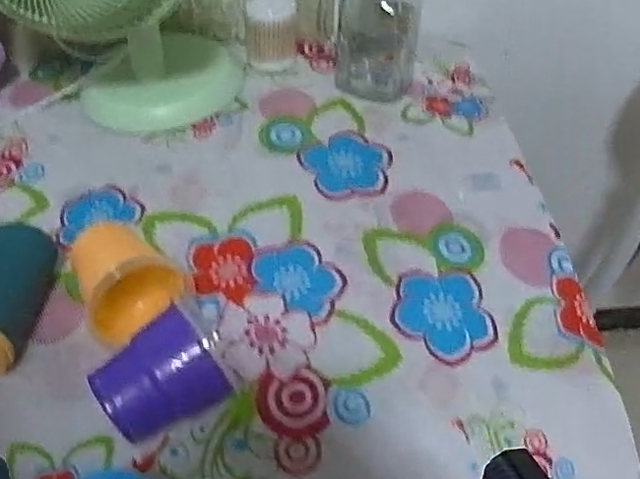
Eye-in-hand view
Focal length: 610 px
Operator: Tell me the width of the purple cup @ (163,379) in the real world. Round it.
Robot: 3 inches.
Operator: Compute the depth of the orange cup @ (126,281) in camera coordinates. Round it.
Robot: 16 inches.
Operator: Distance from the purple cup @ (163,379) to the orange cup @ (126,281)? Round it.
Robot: 4 inches.
